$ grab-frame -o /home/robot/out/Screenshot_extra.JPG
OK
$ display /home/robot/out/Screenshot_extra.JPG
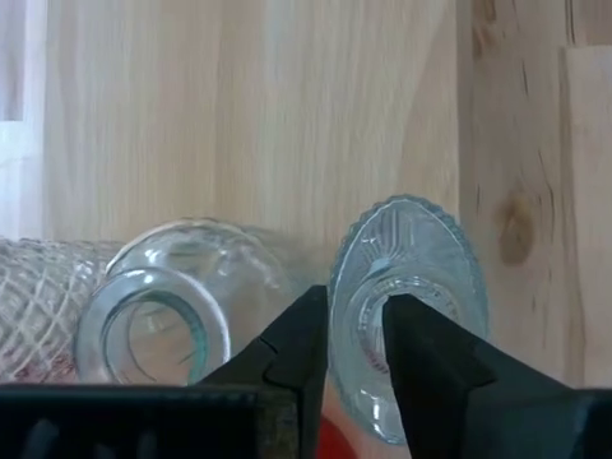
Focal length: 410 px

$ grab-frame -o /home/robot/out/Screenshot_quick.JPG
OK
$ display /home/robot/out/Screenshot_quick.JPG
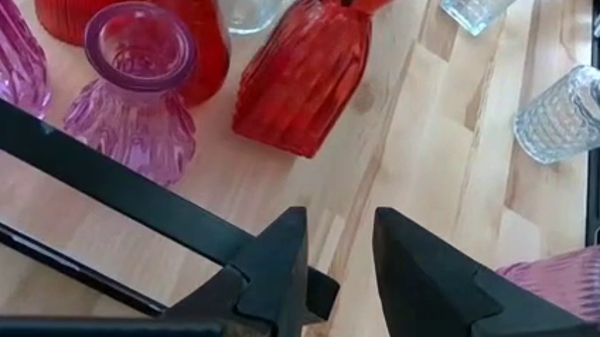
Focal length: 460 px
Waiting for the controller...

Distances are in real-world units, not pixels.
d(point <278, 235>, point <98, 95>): 121 mm
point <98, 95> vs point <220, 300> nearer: point <220, 300>
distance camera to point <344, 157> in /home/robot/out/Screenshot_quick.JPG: 364 mm
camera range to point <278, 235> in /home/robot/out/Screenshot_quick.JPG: 88 mm
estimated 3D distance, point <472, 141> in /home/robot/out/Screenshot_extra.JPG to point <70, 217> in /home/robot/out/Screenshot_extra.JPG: 207 mm
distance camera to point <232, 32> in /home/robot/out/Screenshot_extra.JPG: 194 mm
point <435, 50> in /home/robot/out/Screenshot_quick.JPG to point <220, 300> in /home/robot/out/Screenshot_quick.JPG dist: 438 mm
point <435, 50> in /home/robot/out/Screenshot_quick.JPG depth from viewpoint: 453 mm
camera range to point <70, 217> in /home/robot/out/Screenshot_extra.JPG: 202 mm
